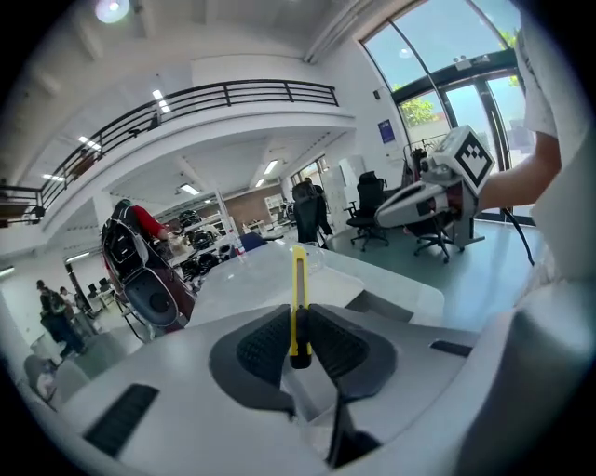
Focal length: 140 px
I need to know which of the surface at (412,143) and the surface at (328,277) is farther from the camera. Use a full sentence. -> In terms of distance to the camera, between the surface at (412,143) and the surface at (328,277) the larger belongs to the surface at (412,143).
Is a utility knife visible? -> yes
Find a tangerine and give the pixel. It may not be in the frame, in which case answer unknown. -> unknown
